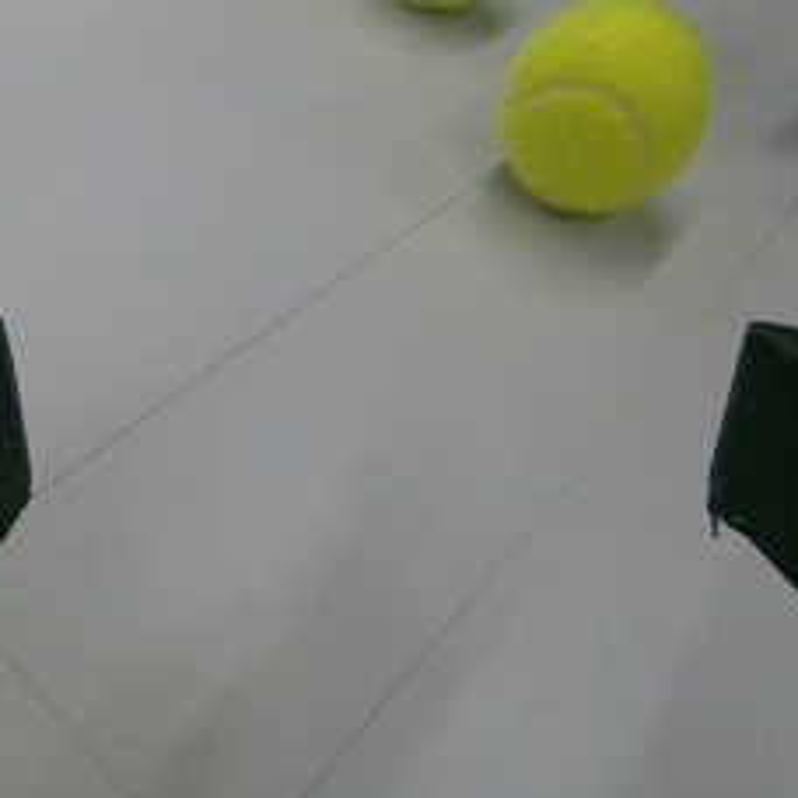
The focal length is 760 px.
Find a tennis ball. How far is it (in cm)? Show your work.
Position in the image: (603, 110)
Edge pixels: (502, 106), (708, 106)
Size in pixels = 708 − 502 = 206 px
True size ≈ 6.2 cm
Depth = focal length × true size ÷ size in pixels = 760 × 6.2 ÷ 206 = 22.9 cm
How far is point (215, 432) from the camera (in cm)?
19.4
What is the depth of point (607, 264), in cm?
25.5
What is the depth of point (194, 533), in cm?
17.5
